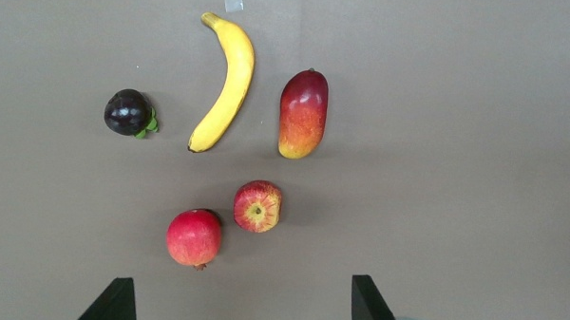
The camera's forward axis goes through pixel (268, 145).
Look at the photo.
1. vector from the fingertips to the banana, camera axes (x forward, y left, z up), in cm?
31.9, 3.0, 19.2
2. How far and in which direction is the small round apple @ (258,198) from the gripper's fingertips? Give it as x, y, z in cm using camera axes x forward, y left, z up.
33.4, 0.3, -1.0
